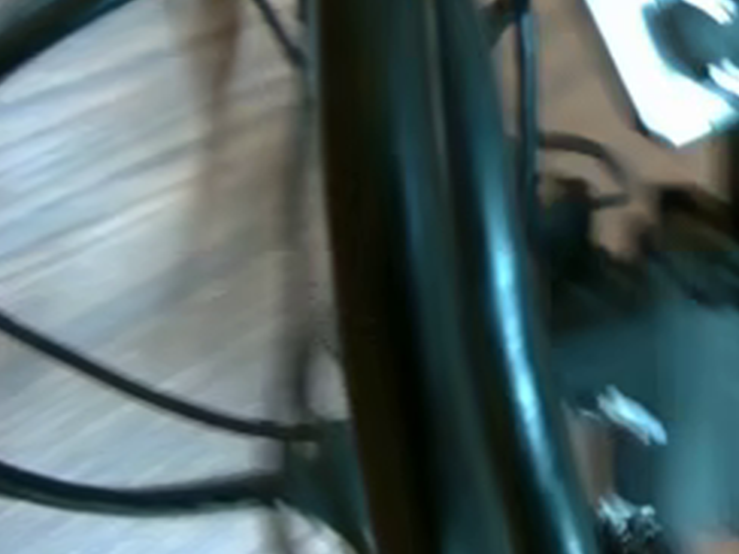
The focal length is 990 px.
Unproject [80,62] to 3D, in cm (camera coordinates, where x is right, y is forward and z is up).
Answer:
(-8.6, 32.6, 6.6)

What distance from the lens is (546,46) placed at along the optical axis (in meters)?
0.398

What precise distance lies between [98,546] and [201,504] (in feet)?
0.107

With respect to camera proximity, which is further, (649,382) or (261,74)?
(261,74)

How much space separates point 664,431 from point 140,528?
21.7cm

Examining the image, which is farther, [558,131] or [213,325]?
[558,131]

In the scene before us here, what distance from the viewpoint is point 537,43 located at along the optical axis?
392mm

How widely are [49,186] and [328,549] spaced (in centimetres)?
15.8

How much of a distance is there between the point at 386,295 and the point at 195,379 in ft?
0.965

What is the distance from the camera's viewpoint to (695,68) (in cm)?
19.1

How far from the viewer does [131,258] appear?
13.29 inches

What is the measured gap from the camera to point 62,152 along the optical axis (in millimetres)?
326

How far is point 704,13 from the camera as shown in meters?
0.190

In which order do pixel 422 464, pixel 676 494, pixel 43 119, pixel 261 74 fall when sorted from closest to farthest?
pixel 422 464, pixel 676 494, pixel 43 119, pixel 261 74

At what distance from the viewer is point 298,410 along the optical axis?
14.44 inches

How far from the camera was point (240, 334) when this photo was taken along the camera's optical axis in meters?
0.355

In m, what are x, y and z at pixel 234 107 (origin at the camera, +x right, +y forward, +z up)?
(-0.043, 0.347, 0.057)

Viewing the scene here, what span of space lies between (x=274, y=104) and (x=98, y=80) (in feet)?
0.183

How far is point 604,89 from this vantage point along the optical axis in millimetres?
414

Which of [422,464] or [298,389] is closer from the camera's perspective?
[422,464]

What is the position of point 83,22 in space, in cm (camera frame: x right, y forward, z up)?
(-8.5, 32.3, 7.8)

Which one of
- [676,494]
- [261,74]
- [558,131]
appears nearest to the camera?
[676,494]
